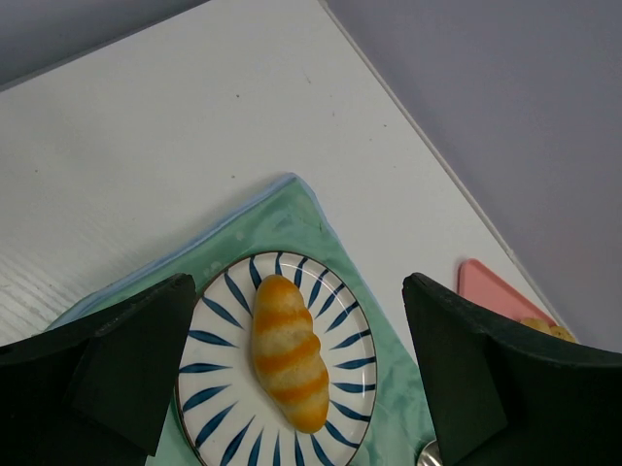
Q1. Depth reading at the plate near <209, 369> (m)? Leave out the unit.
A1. 0.286

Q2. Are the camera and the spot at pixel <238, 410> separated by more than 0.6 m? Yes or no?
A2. no

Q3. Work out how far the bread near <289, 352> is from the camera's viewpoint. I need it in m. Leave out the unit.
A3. 0.295

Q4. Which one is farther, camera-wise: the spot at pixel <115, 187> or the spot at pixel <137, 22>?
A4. spot at pixel <137, 22>

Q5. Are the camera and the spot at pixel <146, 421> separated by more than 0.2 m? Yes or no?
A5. no

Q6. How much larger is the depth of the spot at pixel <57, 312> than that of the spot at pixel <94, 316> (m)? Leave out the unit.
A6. 0.146

